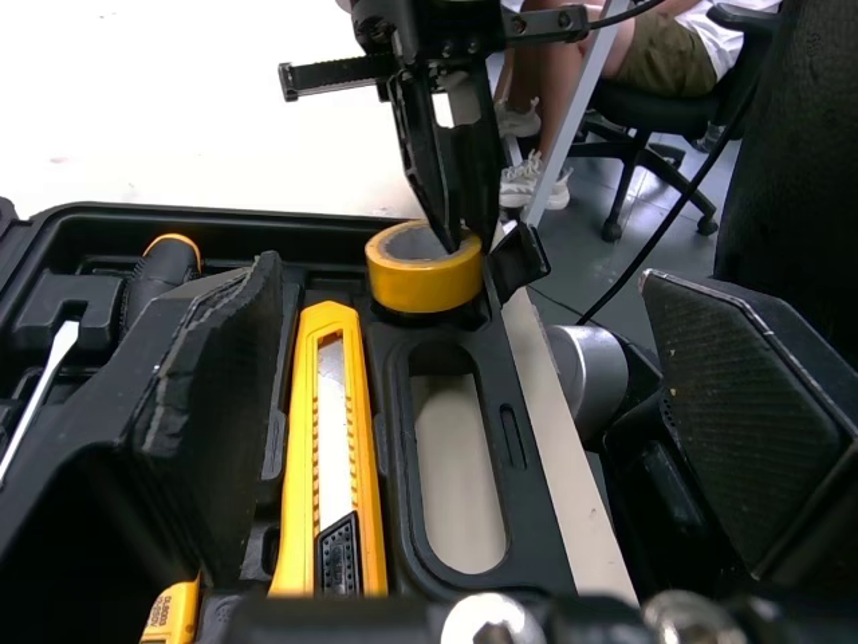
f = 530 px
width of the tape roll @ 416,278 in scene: 44 millimetres.
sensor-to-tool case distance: 222 millimetres.
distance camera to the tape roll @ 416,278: 202 millimetres.
